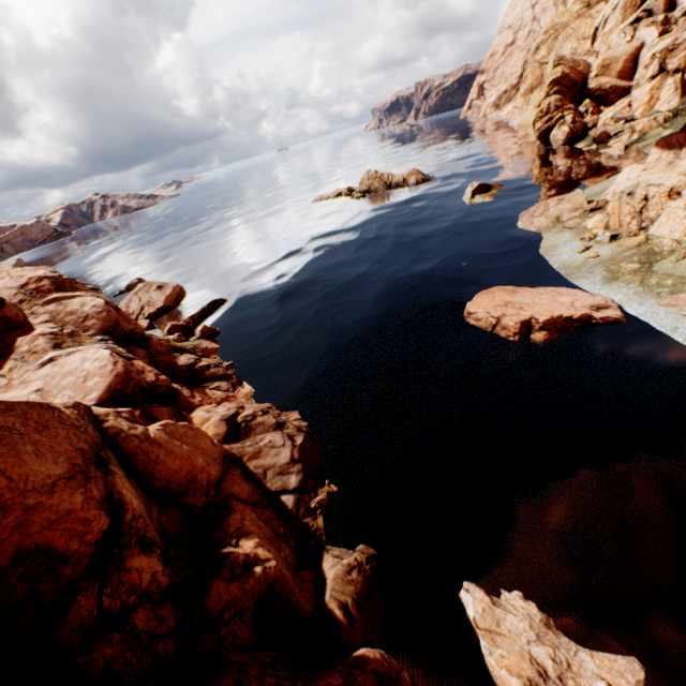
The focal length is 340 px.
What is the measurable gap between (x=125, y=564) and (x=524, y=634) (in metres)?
6.49

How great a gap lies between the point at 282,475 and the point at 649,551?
810cm

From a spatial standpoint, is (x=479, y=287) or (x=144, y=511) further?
(x=479, y=287)

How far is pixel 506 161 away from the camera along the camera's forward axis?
3931 cm

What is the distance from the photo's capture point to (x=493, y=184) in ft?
101

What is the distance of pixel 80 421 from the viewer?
5426 millimetres

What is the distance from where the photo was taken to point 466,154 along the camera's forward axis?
49.6m

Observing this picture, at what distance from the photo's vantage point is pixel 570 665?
218 inches

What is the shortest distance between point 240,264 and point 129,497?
95.9 ft

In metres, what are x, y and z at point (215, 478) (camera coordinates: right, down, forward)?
(-2.91, 3.11, 7.86)

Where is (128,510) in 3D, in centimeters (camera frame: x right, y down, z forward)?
(-295, 230, 470)

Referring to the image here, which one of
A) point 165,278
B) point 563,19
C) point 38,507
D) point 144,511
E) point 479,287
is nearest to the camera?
point 38,507

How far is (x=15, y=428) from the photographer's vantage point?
15.0ft

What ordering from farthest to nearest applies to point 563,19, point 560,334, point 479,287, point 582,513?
point 563,19 > point 479,287 > point 560,334 > point 582,513

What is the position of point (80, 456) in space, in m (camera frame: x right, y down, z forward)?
(-3.72, 1.61, 4.87)

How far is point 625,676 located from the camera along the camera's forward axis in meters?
5.34

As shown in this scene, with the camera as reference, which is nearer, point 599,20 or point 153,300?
point 153,300

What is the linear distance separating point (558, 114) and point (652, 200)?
31.2m

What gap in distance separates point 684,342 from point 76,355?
1819cm

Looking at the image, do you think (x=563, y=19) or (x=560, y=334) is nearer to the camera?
(x=560, y=334)

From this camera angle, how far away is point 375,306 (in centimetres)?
1800

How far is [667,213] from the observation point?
544 inches

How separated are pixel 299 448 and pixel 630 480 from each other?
26.6 ft
